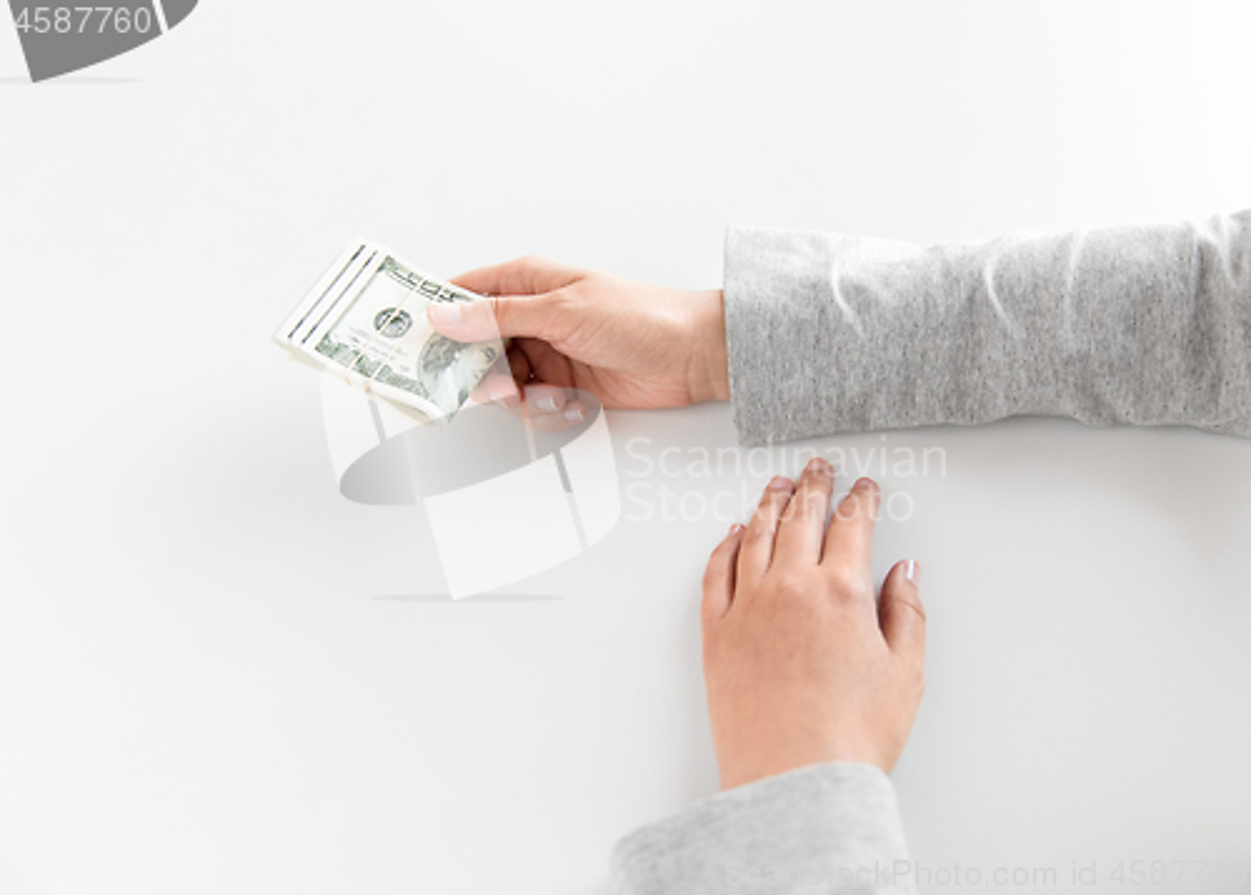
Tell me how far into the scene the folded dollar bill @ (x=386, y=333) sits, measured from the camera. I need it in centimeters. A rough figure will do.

63 centimeters

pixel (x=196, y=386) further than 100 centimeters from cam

no

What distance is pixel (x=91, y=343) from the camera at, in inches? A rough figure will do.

27 inches

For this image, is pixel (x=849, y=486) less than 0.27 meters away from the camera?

no

